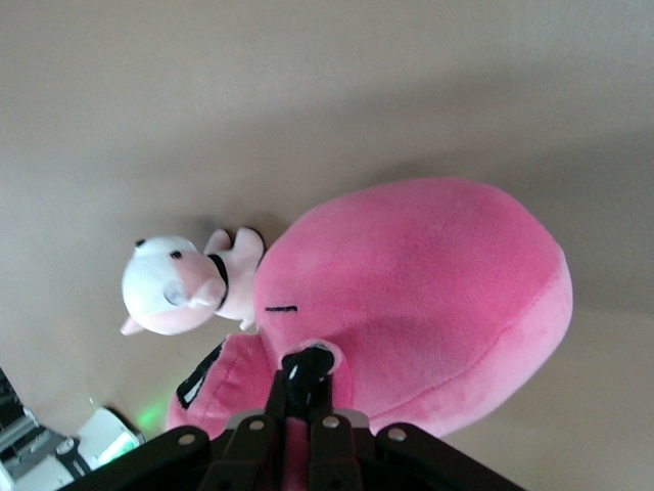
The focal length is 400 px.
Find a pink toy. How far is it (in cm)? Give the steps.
Location: (176, 286)
Opposite edges: (189, 241), (194, 326)
Span in pixels = √((194 - 189)² + (326 - 241)²) = 85 px
Actual span ≈ 9.6 cm
Depth = focal length × actual span / span in pixels = 400 × 9.6 / 85 = 45.2 cm
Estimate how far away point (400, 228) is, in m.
0.20
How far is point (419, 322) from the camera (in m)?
0.17
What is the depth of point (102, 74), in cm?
54.5
